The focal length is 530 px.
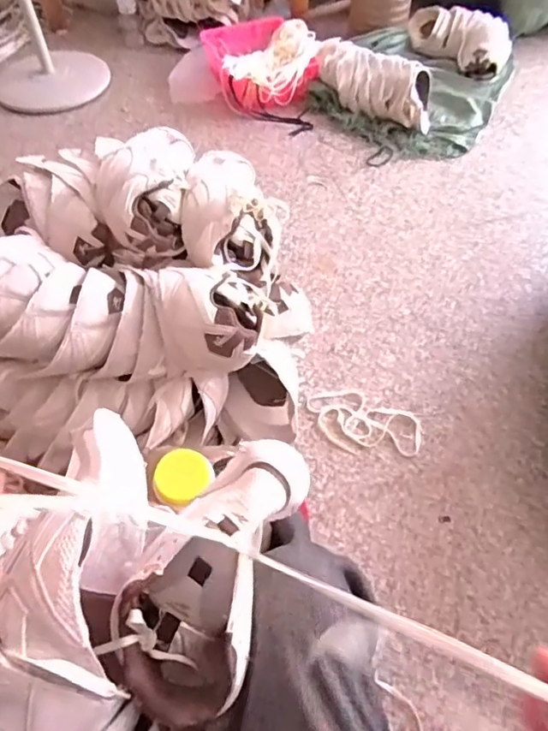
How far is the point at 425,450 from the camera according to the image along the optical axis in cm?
97.3

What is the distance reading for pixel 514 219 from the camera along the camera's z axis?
4.365 ft

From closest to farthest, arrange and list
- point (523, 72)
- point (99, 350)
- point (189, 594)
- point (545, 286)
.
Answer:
point (189, 594) → point (99, 350) → point (545, 286) → point (523, 72)

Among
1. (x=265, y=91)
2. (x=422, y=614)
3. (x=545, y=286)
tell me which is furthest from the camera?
(x=265, y=91)

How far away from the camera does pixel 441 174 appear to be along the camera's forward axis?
1436 mm

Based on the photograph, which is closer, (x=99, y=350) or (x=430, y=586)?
(x=99, y=350)

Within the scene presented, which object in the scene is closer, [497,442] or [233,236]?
[233,236]

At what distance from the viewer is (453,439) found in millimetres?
983

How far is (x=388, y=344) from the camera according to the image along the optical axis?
1.115 metres

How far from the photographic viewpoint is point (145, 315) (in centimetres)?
62.6

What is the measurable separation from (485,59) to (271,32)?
0.679 m

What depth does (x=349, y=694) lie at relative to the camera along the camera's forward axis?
393 millimetres

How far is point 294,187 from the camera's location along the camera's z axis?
1.399 metres

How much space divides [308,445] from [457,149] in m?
1.017

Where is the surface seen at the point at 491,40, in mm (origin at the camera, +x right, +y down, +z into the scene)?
(674, -1005, 1629)

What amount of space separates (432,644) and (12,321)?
54.1 cm

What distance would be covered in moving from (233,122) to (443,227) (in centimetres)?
70.4

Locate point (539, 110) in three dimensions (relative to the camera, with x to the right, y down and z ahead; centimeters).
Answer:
(82.4, -79.2, 163.7)

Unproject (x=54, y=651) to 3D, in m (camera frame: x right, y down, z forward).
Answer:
(-0.144, 0.188, 0.346)

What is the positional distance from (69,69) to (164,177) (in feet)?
4.027

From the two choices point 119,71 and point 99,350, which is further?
point 119,71

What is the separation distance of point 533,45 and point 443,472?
1.671 m

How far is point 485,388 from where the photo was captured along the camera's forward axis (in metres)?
1.049
